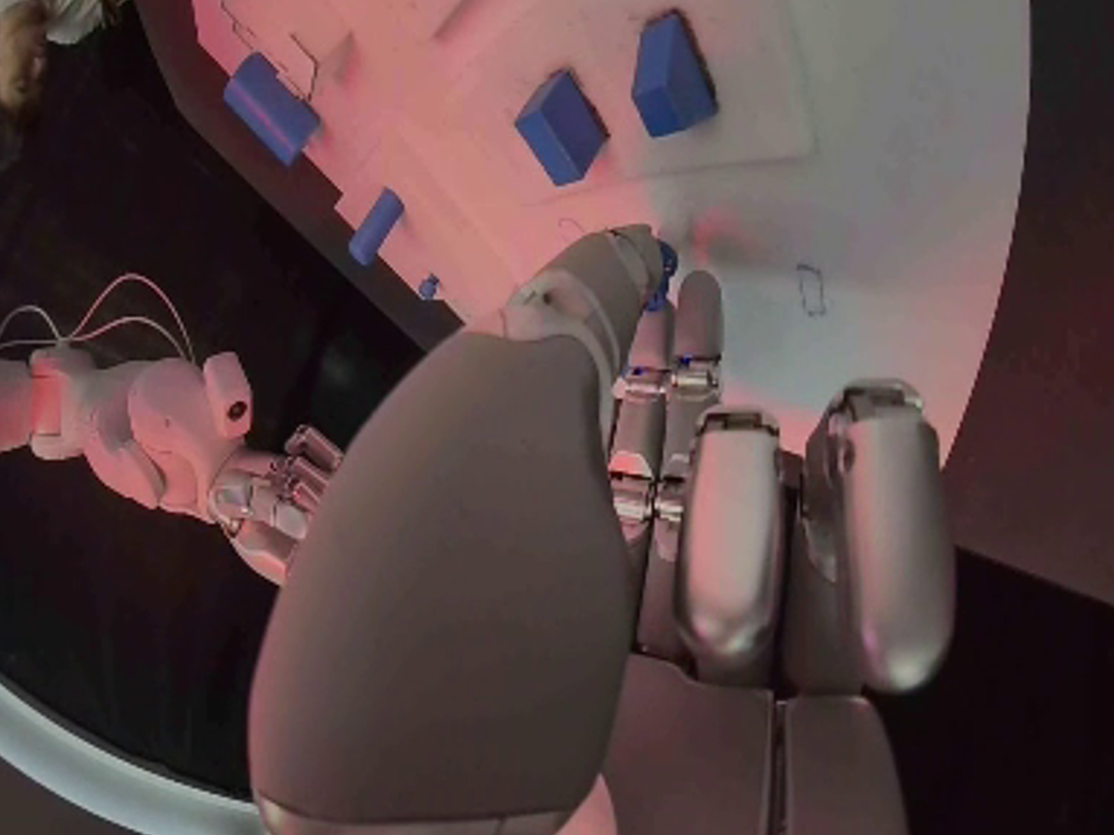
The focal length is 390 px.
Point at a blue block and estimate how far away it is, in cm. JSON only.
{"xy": [557, 123], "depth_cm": 9.3}
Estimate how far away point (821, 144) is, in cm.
7.5
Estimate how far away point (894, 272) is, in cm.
8.5
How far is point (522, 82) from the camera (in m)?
0.105
